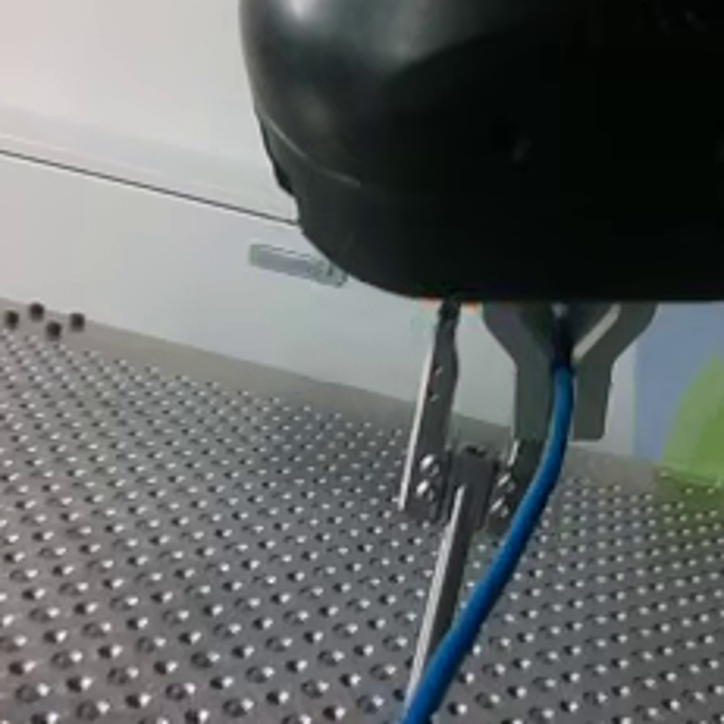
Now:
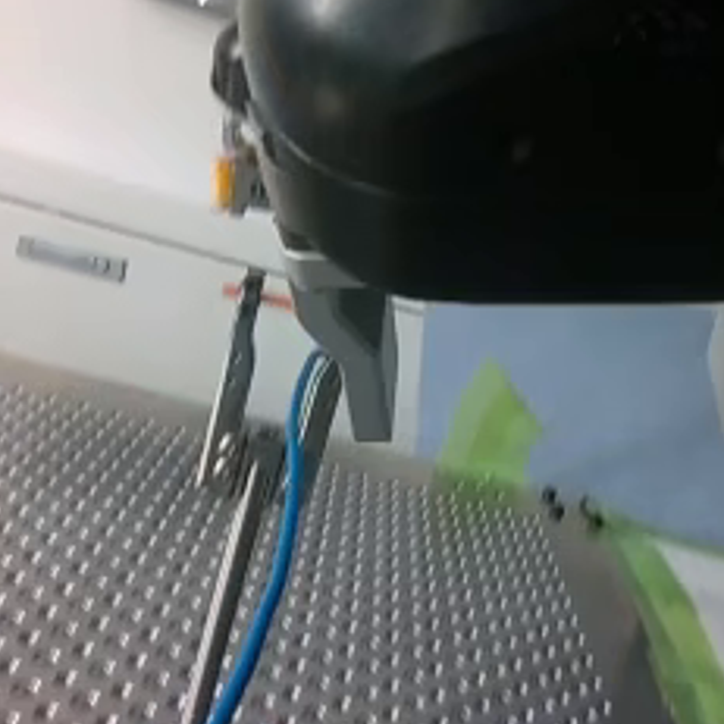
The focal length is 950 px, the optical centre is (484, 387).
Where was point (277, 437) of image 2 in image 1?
[487, 452]
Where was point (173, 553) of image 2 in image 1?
[387, 563]
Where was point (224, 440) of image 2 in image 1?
[426, 460]
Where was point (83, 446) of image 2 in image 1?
[302, 449]
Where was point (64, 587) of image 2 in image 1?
[278, 599]
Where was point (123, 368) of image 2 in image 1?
[346, 368]
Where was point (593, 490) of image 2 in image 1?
out of view
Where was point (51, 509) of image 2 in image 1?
[269, 515]
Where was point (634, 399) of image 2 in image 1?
out of view
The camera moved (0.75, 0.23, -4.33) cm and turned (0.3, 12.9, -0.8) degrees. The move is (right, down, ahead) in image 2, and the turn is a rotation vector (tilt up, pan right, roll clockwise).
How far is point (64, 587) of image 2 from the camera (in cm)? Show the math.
Match in image 1: (278, 599)
Lens distortion: small
With the camera's turn undone = (278, 599) rotated by (-0.3, -12.9, 0.8) degrees = (35, 617)
Disparity in y = 617 − 587 = 30 px
Pixels from centre = 617 − 387 = 230 px
Depth = (focal length × move down − pixels from centre × move ahead) / disparity = (950 × 0.23 − 230 × (-4.33)) / 30 = (218.5 − (-995.9)) / 30 = 1214.4 / 30 = 40.5 cm
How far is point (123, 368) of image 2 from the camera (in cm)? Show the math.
Match in image 1: (346, 368)
Lens distortion: small
With the camera's turn undone = (346, 368) rotated by (-0.3, -12.9, 0.8) degrees = (116, 368)
Disparity in x = 116 − 123 = -7 px, too small to triangulate
Depth by eye ≈ 111.6 cm
